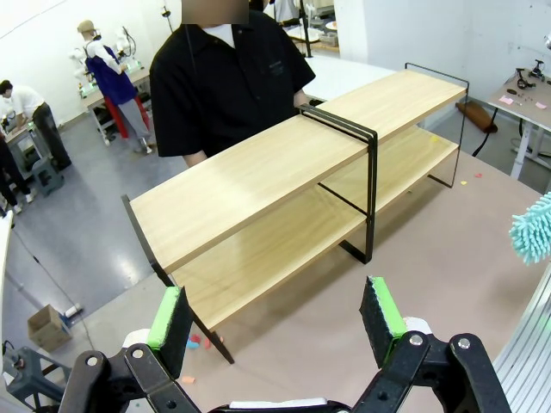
Between the spot at pixel (439, 169) and the spot at pixel (325, 125), the more distant from the lens is the spot at pixel (439, 169).
Between the spot at pixel (168, 224) and the spot at pixel (16, 138), the more distant from the lens is the spot at pixel (16, 138).
Between the spot at pixel (70, 244) and the spot at pixel (310, 311), the more distant from the lens is the spot at pixel (70, 244).
The direct distance between the spot at pixel (240, 387) and the spot at pixel (16, 138) works out to 363.5 centimeters.
In this image, the depth of the spot at pixel (240, 387) is roughly 57.2 centimeters.
